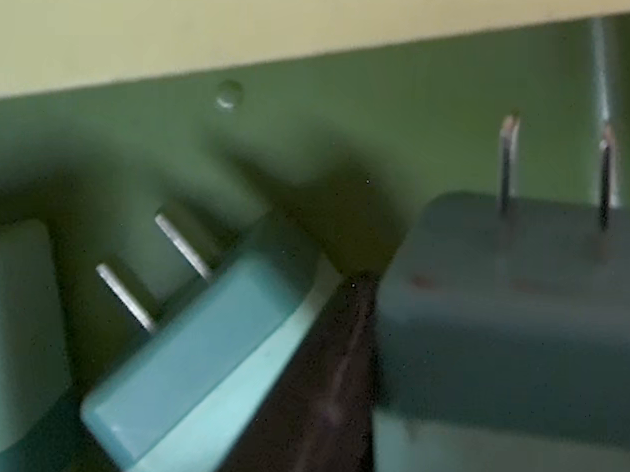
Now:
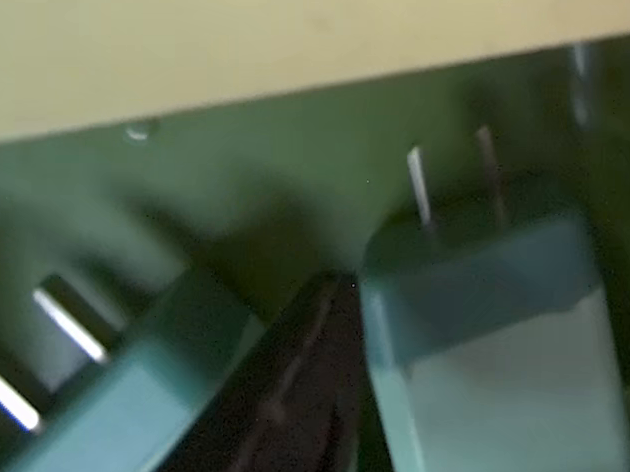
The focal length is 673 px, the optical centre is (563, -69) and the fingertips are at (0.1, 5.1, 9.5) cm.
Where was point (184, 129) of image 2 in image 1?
[267, 98]
